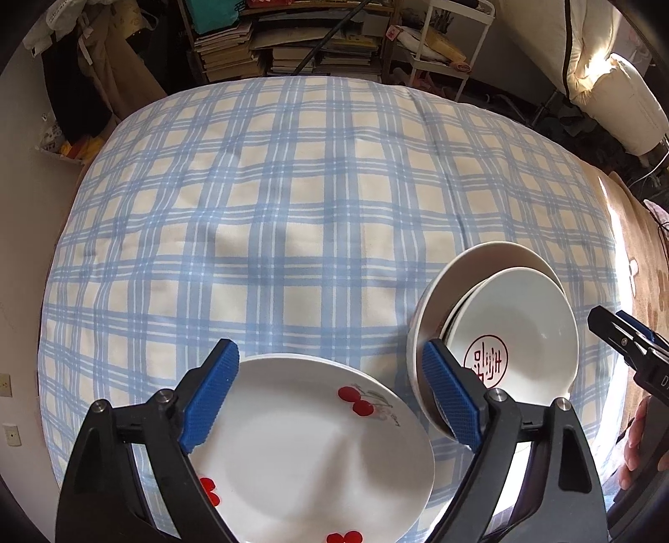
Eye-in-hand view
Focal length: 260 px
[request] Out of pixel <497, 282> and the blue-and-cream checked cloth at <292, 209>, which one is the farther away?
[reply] the blue-and-cream checked cloth at <292, 209>
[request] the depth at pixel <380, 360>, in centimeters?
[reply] 17 centimeters
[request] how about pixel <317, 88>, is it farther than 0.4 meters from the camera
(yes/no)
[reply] no
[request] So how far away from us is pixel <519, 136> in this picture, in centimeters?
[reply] 26 centimeters
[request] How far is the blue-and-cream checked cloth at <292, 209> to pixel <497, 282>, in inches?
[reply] 6 inches
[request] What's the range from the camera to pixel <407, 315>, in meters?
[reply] 0.18 meters
